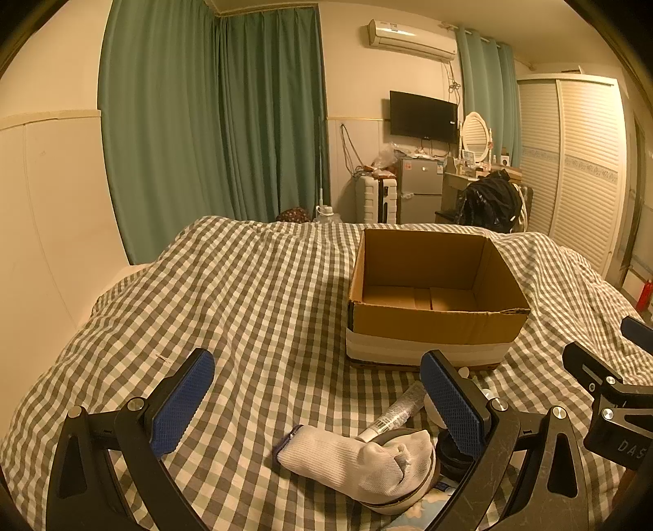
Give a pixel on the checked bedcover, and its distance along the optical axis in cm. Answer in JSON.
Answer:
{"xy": [253, 294], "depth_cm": 37.2}

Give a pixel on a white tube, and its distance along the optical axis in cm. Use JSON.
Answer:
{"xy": [394, 416], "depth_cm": 22.7}

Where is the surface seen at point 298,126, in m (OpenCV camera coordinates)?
(-0.165, -1.392, 1.981)

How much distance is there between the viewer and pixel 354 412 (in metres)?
0.25

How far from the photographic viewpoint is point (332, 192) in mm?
2221

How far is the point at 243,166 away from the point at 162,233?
1338mm

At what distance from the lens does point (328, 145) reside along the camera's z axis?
201.3 centimetres

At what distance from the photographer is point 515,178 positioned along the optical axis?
1672mm

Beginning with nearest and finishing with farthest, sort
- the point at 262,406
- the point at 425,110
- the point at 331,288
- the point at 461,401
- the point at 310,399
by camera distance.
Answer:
the point at 461,401 → the point at 262,406 → the point at 310,399 → the point at 331,288 → the point at 425,110

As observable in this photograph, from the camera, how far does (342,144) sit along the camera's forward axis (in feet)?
6.58

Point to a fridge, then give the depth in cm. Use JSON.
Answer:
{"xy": [420, 192], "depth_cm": 184.4}

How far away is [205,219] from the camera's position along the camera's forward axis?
41.5 centimetres

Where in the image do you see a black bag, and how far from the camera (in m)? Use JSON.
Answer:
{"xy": [489, 200], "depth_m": 1.139}

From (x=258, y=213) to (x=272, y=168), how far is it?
0.46 m

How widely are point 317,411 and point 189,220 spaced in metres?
1.33

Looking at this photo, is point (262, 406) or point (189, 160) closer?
point (262, 406)

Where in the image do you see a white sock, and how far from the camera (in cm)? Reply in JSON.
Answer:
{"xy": [355, 461], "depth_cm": 14.3}

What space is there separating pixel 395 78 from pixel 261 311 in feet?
8.03

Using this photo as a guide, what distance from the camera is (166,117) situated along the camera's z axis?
0.90 m

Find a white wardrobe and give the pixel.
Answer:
[579, 163]

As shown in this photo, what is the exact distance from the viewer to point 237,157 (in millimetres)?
2000

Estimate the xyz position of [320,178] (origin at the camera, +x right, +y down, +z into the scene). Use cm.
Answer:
(4.1, -93.5, 220.0)

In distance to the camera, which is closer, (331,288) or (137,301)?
(137,301)
